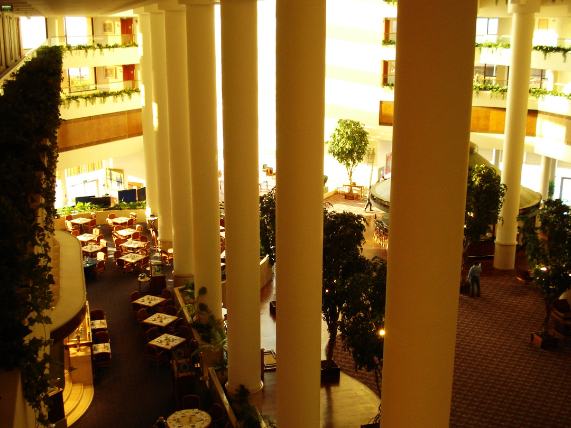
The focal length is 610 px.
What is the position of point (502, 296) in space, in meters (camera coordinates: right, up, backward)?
(5.32, -2.03, -15.06)

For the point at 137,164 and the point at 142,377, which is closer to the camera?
the point at 142,377

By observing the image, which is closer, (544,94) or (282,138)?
(282,138)

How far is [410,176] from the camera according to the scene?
3874 millimetres

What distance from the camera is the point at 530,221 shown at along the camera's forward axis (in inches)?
516

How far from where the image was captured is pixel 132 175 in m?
31.3

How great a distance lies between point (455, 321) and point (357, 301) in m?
4.67

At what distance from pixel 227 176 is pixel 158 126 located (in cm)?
908

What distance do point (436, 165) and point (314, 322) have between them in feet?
11.4

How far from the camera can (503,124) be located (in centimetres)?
2034

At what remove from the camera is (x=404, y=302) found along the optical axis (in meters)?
4.09

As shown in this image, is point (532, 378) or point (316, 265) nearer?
point (316, 265)

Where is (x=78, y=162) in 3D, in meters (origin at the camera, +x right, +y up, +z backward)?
(-7.33, 1.83, -21.60)

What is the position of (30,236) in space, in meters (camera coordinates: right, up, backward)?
(-2.01, -0.18, -4.81)

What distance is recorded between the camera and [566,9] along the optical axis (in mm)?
17396

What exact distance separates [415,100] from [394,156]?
40 centimetres

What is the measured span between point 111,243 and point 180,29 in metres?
8.53

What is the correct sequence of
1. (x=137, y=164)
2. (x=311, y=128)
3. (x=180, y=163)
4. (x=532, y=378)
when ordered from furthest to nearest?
(x=137, y=164)
(x=180, y=163)
(x=532, y=378)
(x=311, y=128)

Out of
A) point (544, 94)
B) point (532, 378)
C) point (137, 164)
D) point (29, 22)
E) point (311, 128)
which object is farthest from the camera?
point (137, 164)

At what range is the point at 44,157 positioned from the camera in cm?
855

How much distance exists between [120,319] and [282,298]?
26.4 feet

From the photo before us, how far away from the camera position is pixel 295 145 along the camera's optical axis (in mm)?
6331

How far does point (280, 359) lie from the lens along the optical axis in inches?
275
